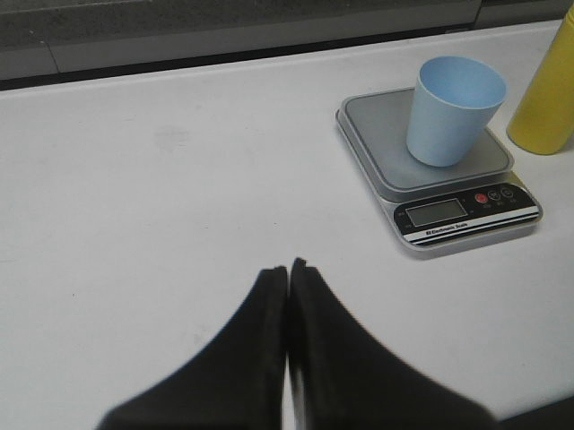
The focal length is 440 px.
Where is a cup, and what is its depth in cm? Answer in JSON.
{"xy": [459, 91], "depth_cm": 42.0}
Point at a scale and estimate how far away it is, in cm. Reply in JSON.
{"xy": [471, 203], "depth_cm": 42.4}
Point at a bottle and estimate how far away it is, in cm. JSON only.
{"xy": [541, 125], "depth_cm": 47.7}
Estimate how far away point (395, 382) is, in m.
0.067
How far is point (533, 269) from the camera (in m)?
0.402
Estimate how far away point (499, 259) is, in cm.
40.8
